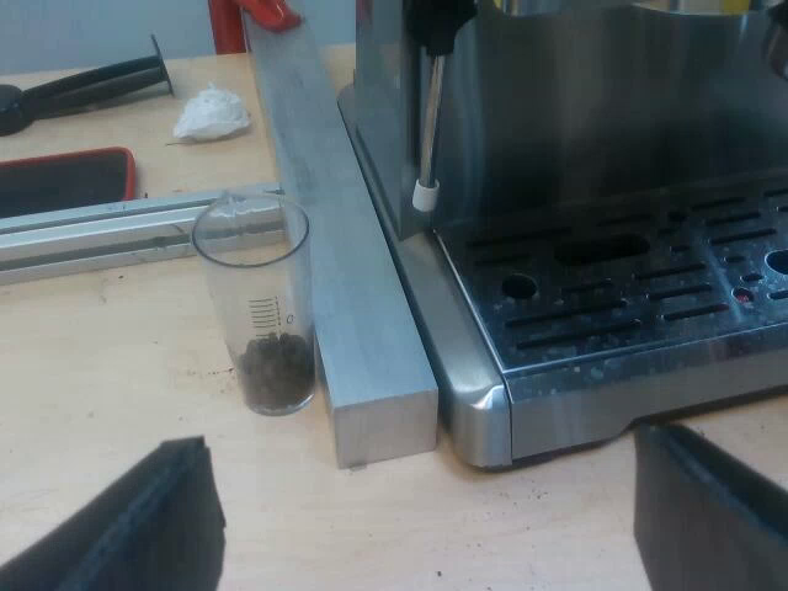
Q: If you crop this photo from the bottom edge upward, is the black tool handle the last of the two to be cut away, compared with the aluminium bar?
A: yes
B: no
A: A: yes
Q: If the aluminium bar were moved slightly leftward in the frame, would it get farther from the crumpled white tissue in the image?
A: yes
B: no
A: B: no
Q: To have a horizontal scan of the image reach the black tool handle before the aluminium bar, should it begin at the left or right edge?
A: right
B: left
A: B: left
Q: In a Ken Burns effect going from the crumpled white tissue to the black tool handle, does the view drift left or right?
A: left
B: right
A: A: left
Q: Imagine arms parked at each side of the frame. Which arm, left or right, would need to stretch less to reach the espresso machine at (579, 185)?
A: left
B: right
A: B: right
